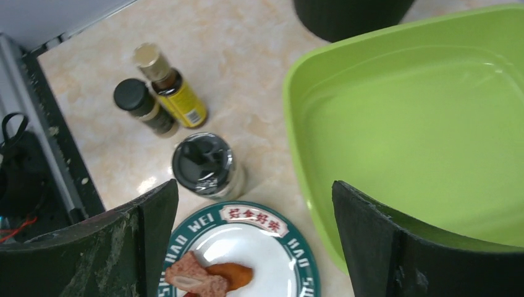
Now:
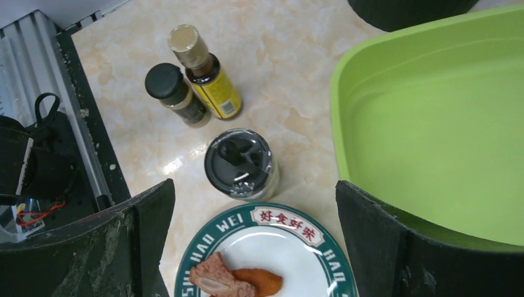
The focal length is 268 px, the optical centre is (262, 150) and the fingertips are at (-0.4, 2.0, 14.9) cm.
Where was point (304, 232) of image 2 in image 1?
[270, 225]
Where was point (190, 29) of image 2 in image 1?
[152, 46]
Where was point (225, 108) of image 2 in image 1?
[191, 117]
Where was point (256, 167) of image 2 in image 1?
[218, 165]
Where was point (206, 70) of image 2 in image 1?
[169, 83]
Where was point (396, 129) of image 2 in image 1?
[346, 128]
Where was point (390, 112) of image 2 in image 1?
[341, 113]
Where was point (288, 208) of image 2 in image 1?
[254, 204]
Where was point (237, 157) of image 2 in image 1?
[200, 156]
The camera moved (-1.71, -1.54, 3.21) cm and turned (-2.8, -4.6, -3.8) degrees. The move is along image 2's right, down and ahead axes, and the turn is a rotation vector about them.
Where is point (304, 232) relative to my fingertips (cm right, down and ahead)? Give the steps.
Match in image 1: (270, 225)
Lens distortion: small
Without the rotation = (270, 225) rotated by (2.8, 4.6, 3.8) degrees = (287, 212)
Parallax in y = 212 − 232 = -20 px
Pixels from centre = 212 − 150 = 62 px
Depth = (focal length × move down − pixels from centre × move ahead) / parallax = (268 × (-1.54) − 62 × 3.21) / (-20) = (-412.72 − 199.02) / (-20) = -611.74 / (-20) = 30.6 cm
Right of the camera = (x − centre x) × depth / focal length = (304 − 262) × 30.6 / 268 = 4.8 cm
Down from the camera = (y − centre y) × depth / focal length = (232 − 150) × 30.6 / 268 = 9.4 cm
From the fingertips = (right, down, depth) − fingertips = (4.8, 9.4, 30.6) − (-0.4, 2.0, 14.9) = (5.2, 7.4, 15.7) cm
Between the fingers? no
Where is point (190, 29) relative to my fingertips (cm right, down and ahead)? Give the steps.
Match in image 1: (152, 46)
Lens distortion: small
Without the rotation = (152, 46) rotated by (2.8, 4.6, 3.8) degrees = (182, 27)
Parallax in x = 182 − 190 = -8 px, too small to triangulate
Depth by eye ≈ 22.6 cm
Right of the camera = (x − centre x) × depth / focal length = (190 − 262) × 22.6 / 268 = -6.1 cm
Down from the camera = (y − centre y) × depth / focal length = (29 − 150) × 22.6 / 268 = -10.2 cm
From the fingertips = (right, down, depth) − fingertips = (-6.1, -10.2, 22.6) − (-0.4, 2.0, 14.9) = (-5.7, -12.2, 7.7) cm
Between the fingers? no
